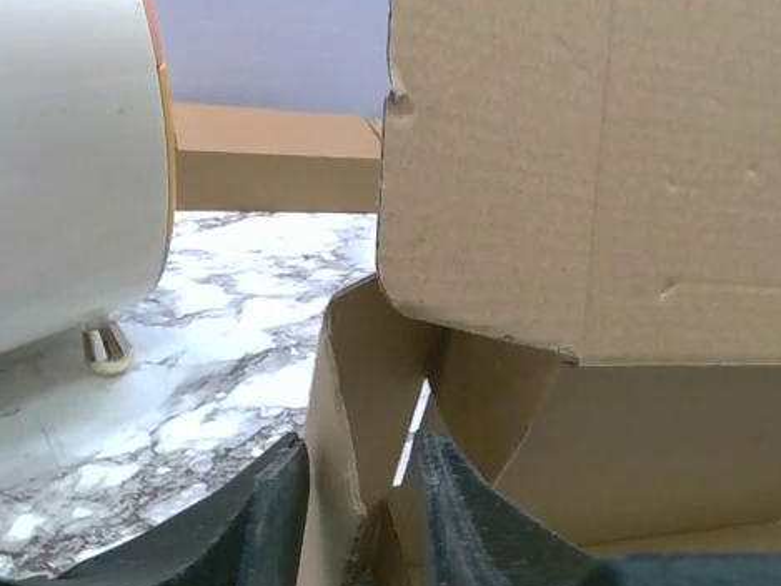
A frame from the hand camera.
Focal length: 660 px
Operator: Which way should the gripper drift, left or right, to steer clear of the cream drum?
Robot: Right
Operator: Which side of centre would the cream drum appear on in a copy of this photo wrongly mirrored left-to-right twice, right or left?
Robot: Left
